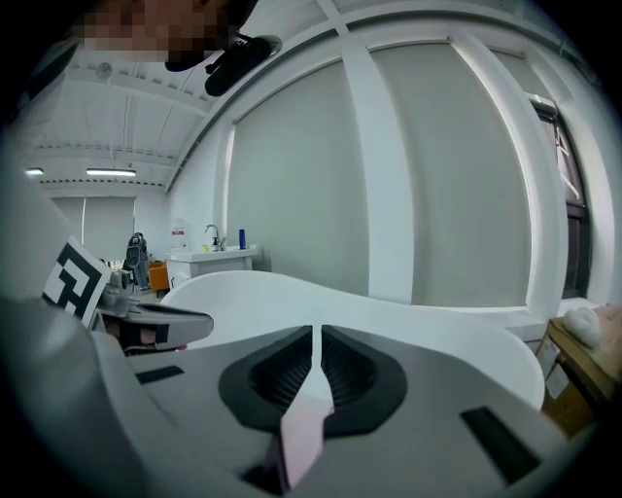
Operator: How much farther from the viewer is the surface at (186, 215) than the surface at (274, 184)? A rough figure will do. Spell it out.
Robot: thirty-six inches
Operator: Seen from the camera, which is farther off, the surface at (410, 193) or the surface at (267, 174)?
Robot: the surface at (267, 174)
Operator: farther from camera: the surface at (266, 319) than the surface at (262, 237)? Write 1 for yes and 0 for no.
Robot: 0
Operator: How far is the surface at (319, 246) from where the picture was taken? A rough figure will do. Spell it out.
Robot: thirty-nine inches
Operator: Using depth, how far is the surface at (262, 237) from the surface at (274, 184)? A rough figure will do. Spell it out.
Robot: nineteen inches
